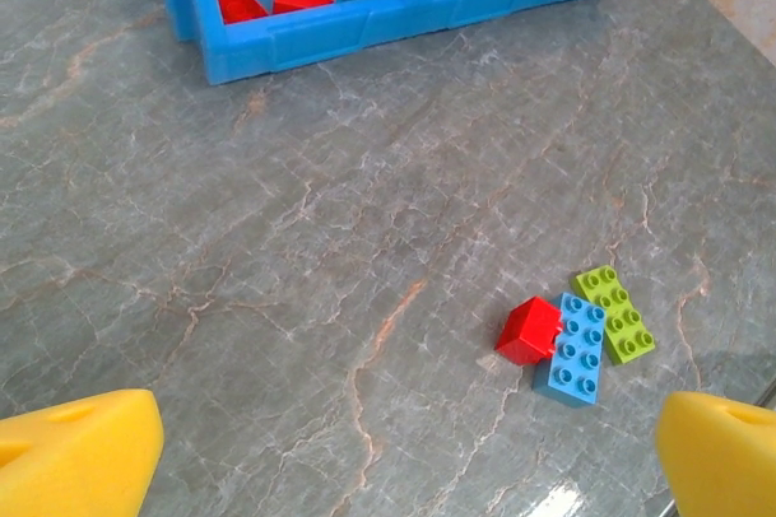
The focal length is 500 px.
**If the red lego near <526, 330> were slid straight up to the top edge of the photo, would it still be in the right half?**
yes

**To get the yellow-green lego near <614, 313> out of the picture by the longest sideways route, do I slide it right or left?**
left

